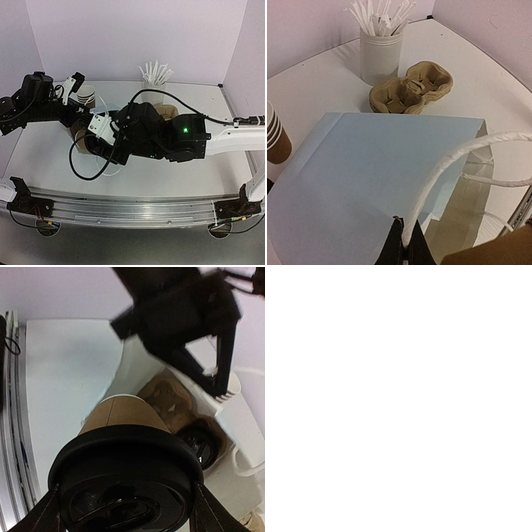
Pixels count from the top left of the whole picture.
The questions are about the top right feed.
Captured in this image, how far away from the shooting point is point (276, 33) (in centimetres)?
40.3

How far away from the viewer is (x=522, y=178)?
39.2 cm

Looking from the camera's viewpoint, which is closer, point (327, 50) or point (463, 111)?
point (463, 111)

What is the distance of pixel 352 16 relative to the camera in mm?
541

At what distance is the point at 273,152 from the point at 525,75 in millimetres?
832

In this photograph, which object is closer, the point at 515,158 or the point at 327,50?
the point at 515,158

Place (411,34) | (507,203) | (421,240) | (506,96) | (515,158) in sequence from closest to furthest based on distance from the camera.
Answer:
(421,240)
(507,203)
(515,158)
(506,96)
(411,34)

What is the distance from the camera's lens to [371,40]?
36.8 cm

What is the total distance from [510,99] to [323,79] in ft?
1.905

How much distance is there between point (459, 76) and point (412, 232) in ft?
1.825

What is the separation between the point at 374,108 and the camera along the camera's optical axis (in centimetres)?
37.9

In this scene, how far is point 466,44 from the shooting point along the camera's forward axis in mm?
669

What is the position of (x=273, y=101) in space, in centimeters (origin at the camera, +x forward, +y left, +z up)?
(42.8, 34.5, 8.3)

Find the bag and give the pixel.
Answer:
[362, 165]

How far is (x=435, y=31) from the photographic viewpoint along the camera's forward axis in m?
0.685

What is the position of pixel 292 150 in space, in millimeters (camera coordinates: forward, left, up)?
(365, 236, -41)

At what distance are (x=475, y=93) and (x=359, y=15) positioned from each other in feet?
1.262

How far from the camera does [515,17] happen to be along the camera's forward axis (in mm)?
500
